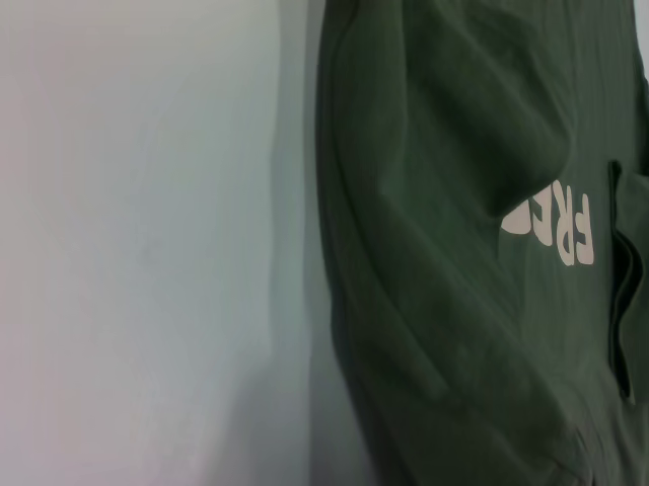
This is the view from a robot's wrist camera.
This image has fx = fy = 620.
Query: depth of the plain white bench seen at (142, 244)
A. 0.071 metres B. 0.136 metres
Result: B. 0.136 metres
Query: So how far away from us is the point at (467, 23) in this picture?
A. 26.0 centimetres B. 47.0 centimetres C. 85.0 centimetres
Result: A. 26.0 centimetres
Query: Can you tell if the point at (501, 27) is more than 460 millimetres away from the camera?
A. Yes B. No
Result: B. No
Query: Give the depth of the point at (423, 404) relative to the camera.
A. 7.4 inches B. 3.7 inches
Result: A. 7.4 inches
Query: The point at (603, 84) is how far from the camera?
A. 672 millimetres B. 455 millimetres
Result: B. 455 millimetres
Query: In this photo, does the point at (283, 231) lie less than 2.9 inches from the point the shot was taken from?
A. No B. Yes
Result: A. No
